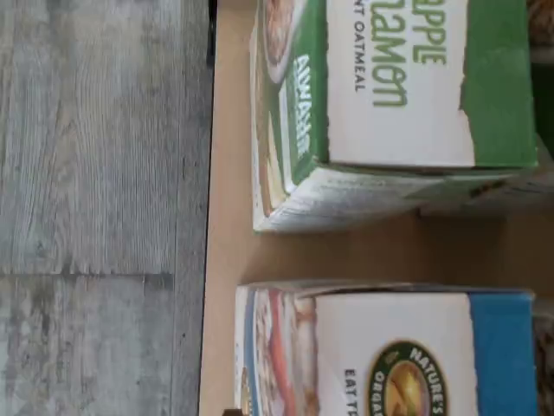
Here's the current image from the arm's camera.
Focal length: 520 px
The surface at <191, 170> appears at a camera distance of 42 cm.
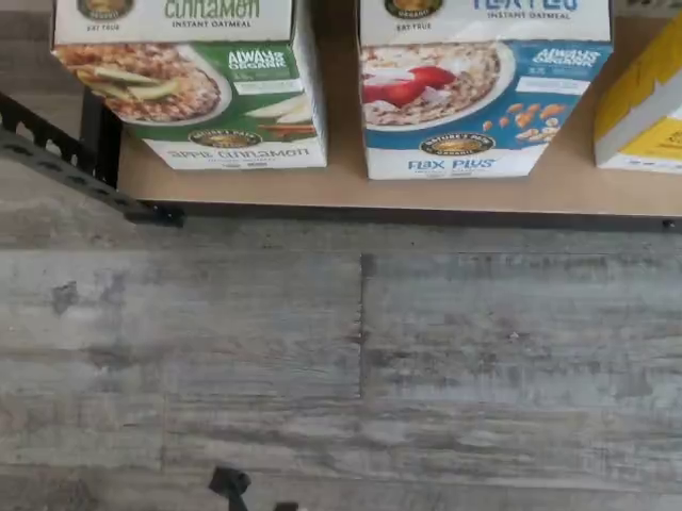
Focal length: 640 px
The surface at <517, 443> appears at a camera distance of 57 cm.
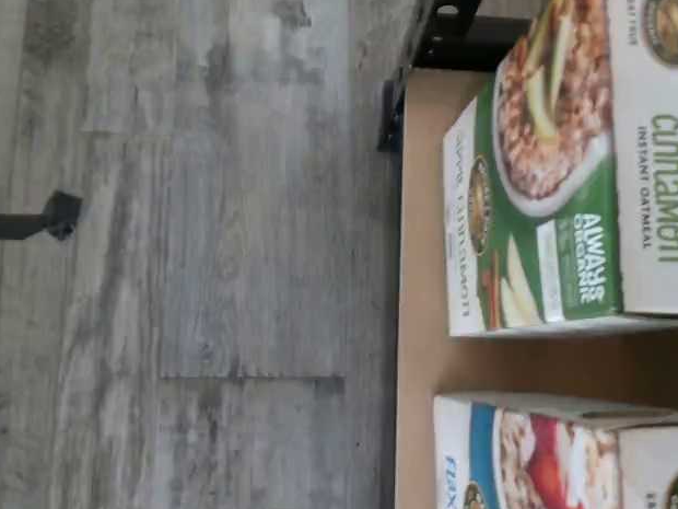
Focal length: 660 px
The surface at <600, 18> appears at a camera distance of 22 cm.
